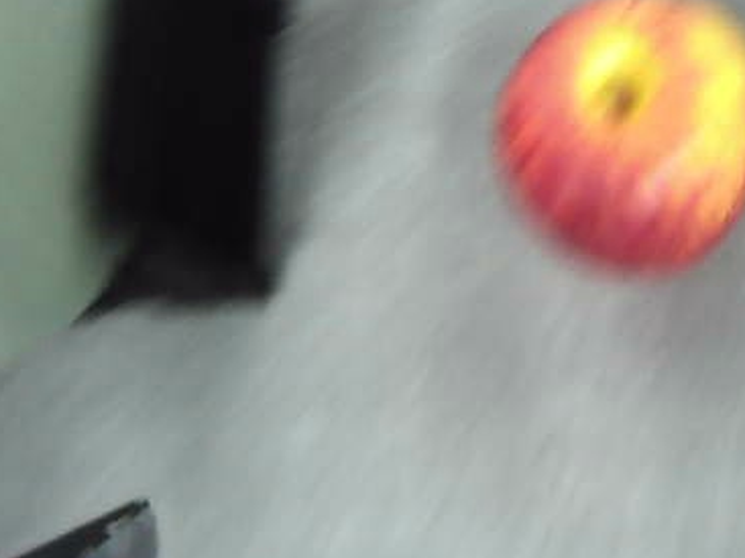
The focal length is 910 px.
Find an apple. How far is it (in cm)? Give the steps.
Location: (636, 127)
Opposite edges: (533, 45), (744, 203)
Span in the image = √((744 - 533)² + (203 - 45)²) = 264 px
Real span ≈ 7.2 cm
Distance = focal length × real span / span in the image = 910 × 7.2 / 264 = 24.8 cm
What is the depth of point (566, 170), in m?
0.241
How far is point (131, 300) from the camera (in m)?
0.337
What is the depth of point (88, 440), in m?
0.332
